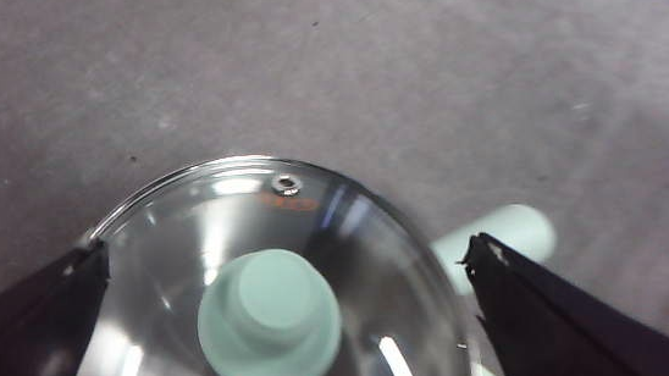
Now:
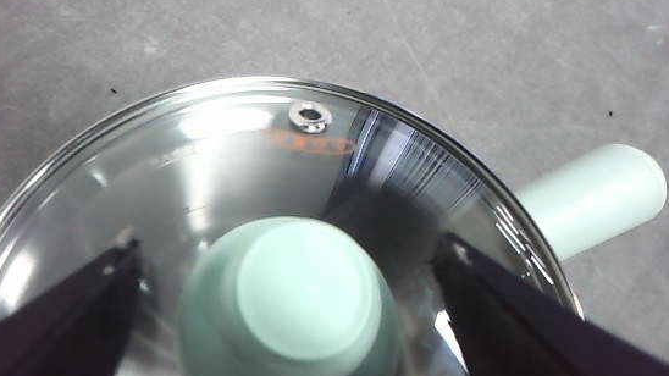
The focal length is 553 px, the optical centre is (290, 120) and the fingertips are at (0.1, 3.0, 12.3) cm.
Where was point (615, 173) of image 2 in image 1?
[512, 227]
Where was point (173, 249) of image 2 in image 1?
[193, 278]
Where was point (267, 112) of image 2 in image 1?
[257, 181]
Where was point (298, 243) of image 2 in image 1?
[275, 261]
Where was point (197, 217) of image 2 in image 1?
[209, 257]
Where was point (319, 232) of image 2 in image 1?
[287, 255]
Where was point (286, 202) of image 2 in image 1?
[269, 243]
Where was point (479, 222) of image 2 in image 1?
[402, 258]
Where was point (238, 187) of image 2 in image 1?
[237, 234]
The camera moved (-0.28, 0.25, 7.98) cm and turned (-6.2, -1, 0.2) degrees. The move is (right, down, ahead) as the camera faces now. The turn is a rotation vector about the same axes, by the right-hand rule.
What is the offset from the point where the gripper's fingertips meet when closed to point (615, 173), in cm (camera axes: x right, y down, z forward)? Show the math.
Same point in image 1: (512, 227)
Lens distortion: small
Without the rotation = (512, 227) rotated by (6.2, 1, -0.2) degrees = (520, 166)
Disparity in x = 520 - 615 = -95 px
Pixels from centre = 520 - 290 = 230 px
Depth = (focal length × move right - pixels from centre × move ahead) / disparity = (553 × (-0.28) - 230 × 7.98) / (-95) = (-154.84 - 1835.4) / (-95) = -1990.24 / (-95) = 20.9 cm
Right of the camera = (x - centre x) × depth / focal length = (615 - 290) × 20.9 / 553 = 12.3 cm
Down from the camera = (y - centre y) × depth / focal length = (173 - 120) × 20.9 / 553 = 2.0 cm
Offset = (right, down, depth) - fingertips = (12.3, 2.0, 20.9) - (0.1, 3.0, 12.3) = (12.2, -1.0, 8.6) cm
If I closed now, would that point be between the fingertips? no
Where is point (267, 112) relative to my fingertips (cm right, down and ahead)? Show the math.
Same point in image 1: (257, 181)
Lens distortion: small
Without the rotation = (257, 181) rotated by (6.2, 1, -0.2) degrees = (267, 121)
Disparity in y = 121 - 112 = 9 px, too small to triangulate
Estimated depth ≈ 17.0 cm
Right of the camera = (x - centre x) × depth / focal length = (267 - 290) × 17.0 / 553 = -0.7 cm
Down from the camera = (y - centre y) × depth / focal length = (112 - 120) × 17.0 / 553 = -0.2 cm
Offset = (right, down, depth) - fingertips = (-0.7, -0.2, 17.0) - (0.1, 3.0, 12.3) = (-0.8, -3.2, 4.7) cm
If I closed now, would that point be between the fingertips? no
